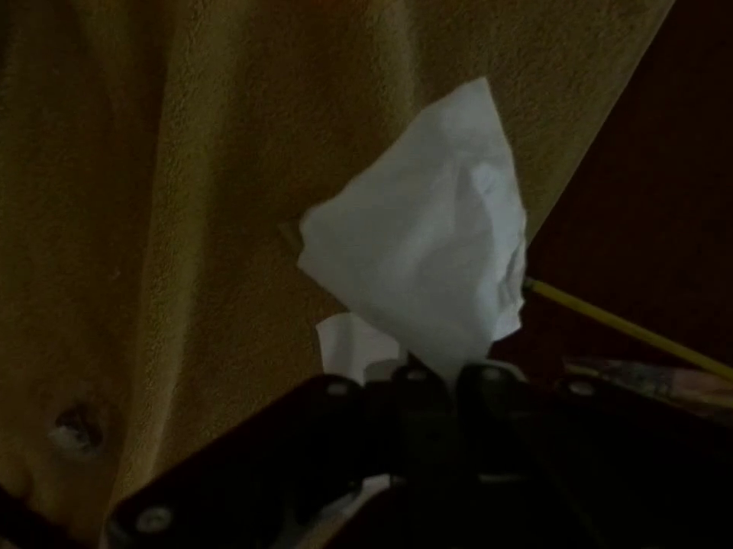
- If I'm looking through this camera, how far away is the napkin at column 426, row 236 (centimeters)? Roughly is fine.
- Roughly 14 centimeters.
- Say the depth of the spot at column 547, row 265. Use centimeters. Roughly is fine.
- 34 centimeters.
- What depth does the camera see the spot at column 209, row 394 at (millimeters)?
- 388 millimeters, roughly.
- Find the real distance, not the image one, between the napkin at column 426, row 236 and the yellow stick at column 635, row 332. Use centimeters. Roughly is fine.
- Close to 26 centimeters.
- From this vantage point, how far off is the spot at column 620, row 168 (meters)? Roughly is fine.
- I'd say 0.33 meters.
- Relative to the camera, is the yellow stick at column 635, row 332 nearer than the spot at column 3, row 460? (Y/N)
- Y
